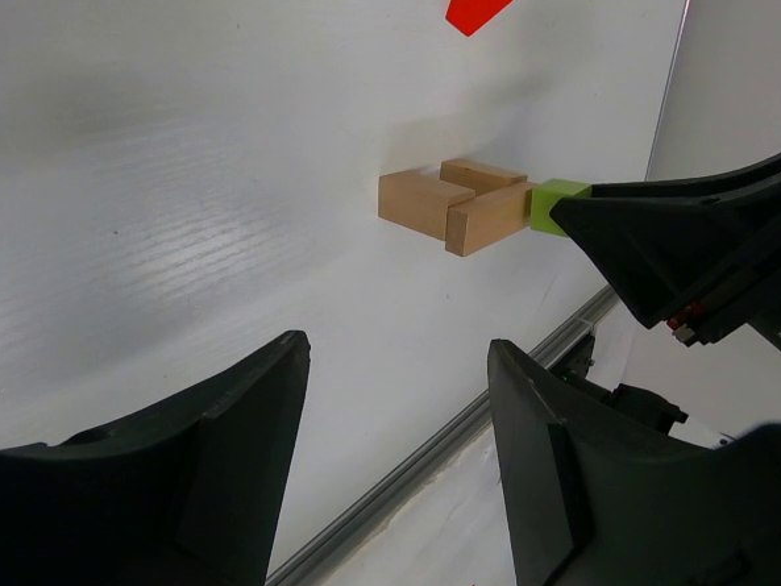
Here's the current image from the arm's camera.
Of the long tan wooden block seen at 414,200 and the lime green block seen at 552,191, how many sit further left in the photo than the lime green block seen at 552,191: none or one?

One

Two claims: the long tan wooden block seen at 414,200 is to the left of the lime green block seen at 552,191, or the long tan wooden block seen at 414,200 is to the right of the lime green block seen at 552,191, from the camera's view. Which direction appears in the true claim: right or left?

Left

